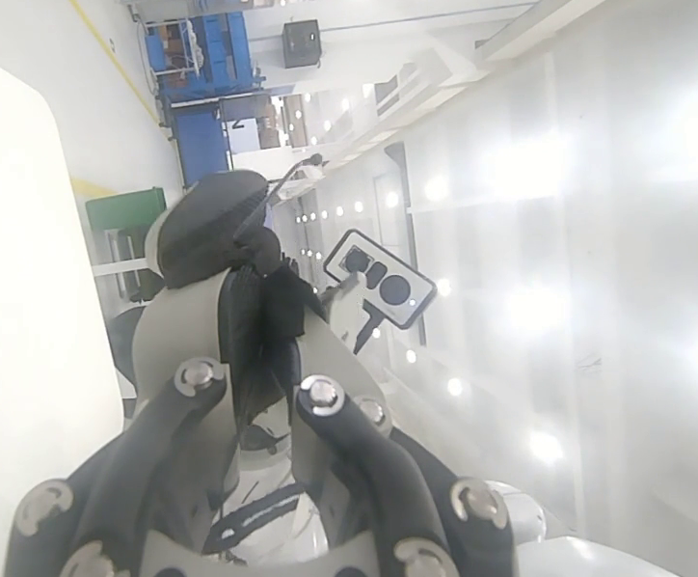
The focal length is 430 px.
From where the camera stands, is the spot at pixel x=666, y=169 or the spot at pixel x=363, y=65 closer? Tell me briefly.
The spot at pixel x=666, y=169 is closest.
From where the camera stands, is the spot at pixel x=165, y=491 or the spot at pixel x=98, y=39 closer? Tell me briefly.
The spot at pixel x=165, y=491 is closest.
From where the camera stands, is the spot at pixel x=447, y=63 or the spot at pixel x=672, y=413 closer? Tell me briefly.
The spot at pixel x=672, y=413 is closest.
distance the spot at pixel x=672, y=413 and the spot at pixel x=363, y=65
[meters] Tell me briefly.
Around 4.23 m.
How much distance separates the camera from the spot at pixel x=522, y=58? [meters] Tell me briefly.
Depth: 4.24 m.
